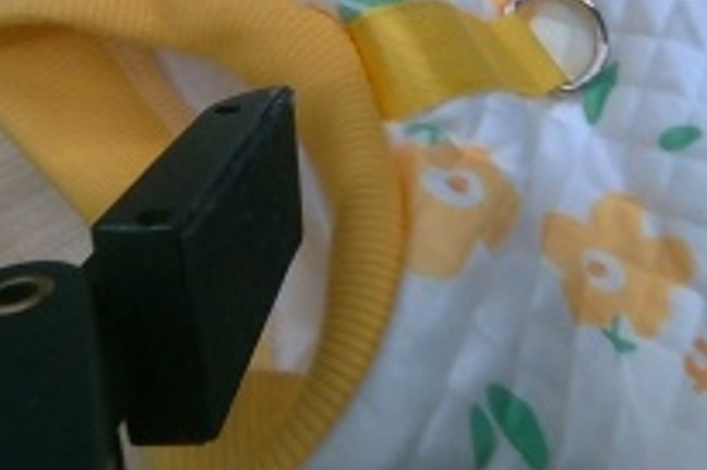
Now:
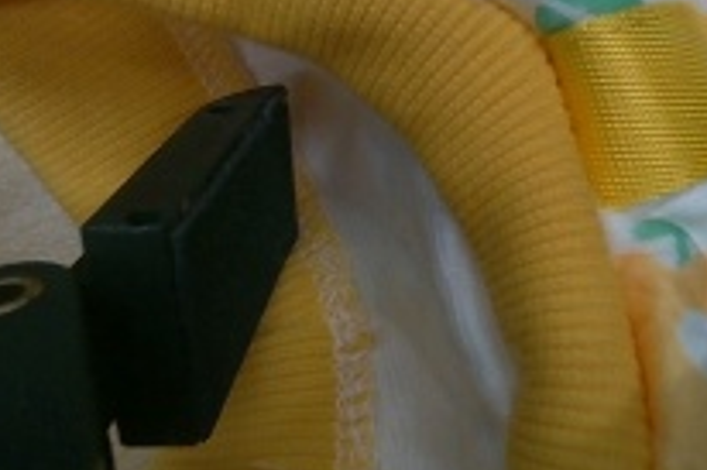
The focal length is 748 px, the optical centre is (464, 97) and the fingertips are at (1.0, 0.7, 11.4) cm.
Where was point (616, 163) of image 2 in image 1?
[395, 94]
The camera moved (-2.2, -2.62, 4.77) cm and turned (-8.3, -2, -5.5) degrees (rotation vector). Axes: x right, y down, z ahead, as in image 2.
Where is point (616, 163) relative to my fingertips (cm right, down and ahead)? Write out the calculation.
In image 1: (395, 94)
Lens distortion: small
Corrected for the turn = (395, 94) rotated by (8.3, 2, 5.5) degrees = (426, -20)
Parallax in x = 426 - 616 = -190 px
Pixels from centre = 426 - 464 = -38 px
Depth = (focal length * move right - pixels from centre * move ahead) / parallax = (748 * (-2.2) - (-38) * 4.77) / (-190) = (-1645.6 - (-181.26)) / (-190) = -1464.34 / (-190) = 7.7 cm
Right of the camera = (x - centre x) * depth / focal length = (616 - 464) * 7.7 / 748 = 1.6 cm
Down from the camera = (y - centre y) * depth / focal length = (163 - 97) * 7.7 / 748 = 0.7 cm
Offset = (right, down, depth) - fingertips = (1.6, 0.7, 7.7) - (1.0, 0.7, 11.4) = (0.6, 0.0, -3.7) cm
Would closing now pinch that exact spot? maybe
